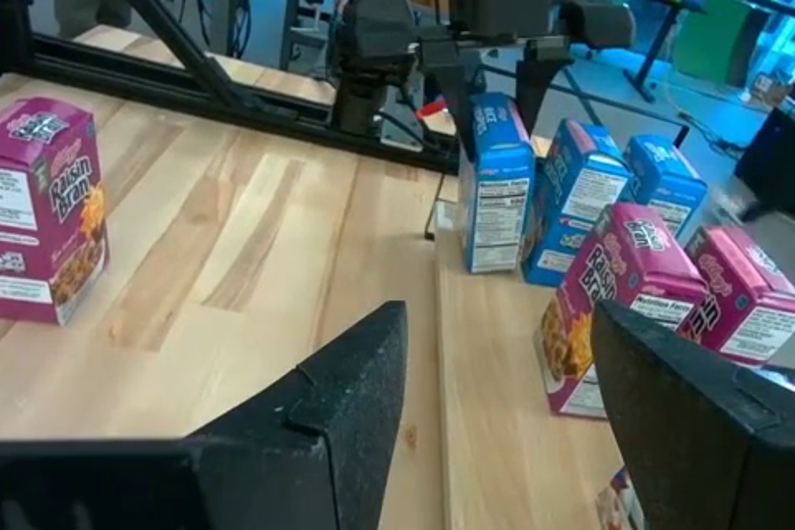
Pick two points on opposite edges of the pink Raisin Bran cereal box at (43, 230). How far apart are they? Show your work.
Real span: about 13.0 cm
Edge pixels: (7, 110), (69, 314)
Apparent span = sqrt((69 - 7)^2 + (314 - 110)^2) = 213 px
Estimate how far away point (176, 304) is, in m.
0.388
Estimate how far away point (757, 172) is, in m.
3.184
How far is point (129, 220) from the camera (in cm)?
44.1
